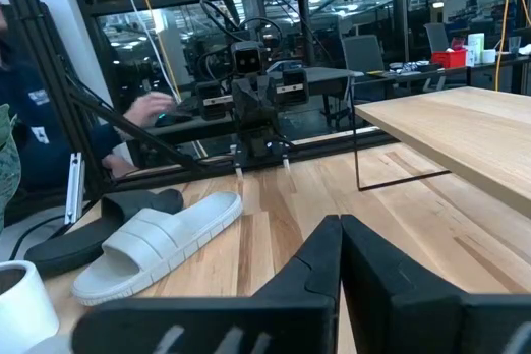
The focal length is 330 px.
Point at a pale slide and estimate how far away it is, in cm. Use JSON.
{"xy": [159, 238], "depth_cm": 41.2}
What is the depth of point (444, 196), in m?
0.511
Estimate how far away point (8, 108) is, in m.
0.259
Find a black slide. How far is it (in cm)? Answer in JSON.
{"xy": [66, 252], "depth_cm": 45.6}
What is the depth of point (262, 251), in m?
0.439
